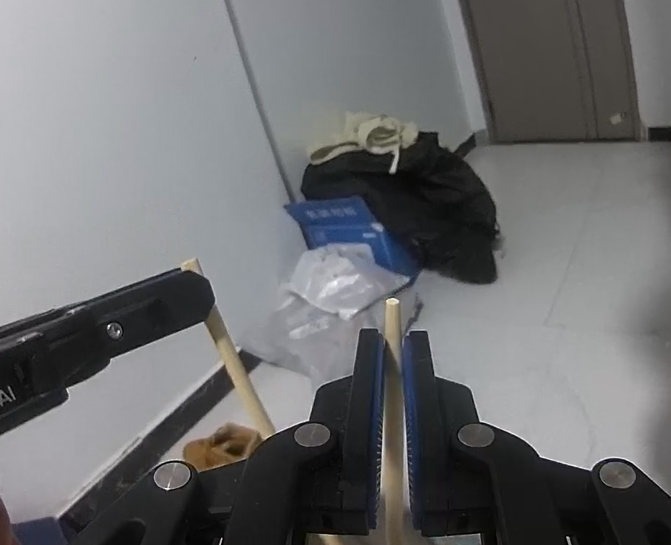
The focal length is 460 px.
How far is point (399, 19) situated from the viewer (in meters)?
1.735

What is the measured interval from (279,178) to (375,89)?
61.6 cm

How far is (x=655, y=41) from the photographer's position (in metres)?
1.489

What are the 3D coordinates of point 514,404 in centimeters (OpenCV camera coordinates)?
(37.3, 28.9, 89.4)

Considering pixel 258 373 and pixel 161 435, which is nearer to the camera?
pixel 161 435

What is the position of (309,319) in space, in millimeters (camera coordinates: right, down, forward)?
(-70, 124, 1209)

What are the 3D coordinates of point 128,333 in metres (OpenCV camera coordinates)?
(-0.065, 0.020, 0.131)

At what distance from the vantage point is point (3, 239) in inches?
30.02

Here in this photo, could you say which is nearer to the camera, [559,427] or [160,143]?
[559,427]

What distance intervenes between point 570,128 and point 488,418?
5.878ft

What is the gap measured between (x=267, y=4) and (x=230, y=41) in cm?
20.3

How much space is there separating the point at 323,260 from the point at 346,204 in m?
0.174

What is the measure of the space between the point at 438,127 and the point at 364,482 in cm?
215.8

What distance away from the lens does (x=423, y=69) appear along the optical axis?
191.7 centimetres

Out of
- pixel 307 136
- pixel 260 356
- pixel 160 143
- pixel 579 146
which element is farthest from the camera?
pixel 579 146

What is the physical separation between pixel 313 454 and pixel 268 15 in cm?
140.3

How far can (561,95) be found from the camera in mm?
1966

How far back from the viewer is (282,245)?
136.5 cm

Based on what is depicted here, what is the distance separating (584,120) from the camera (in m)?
1.961

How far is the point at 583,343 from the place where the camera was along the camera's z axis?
3.129 feet

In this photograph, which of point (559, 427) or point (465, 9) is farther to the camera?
point (465, 9)

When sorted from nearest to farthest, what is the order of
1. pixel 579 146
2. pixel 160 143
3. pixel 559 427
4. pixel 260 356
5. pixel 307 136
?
pixel 559 427
pixel 160 143
pixel 260 356
pixel 307 136
pixel 579 146

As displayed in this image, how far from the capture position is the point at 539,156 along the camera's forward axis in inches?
79.15
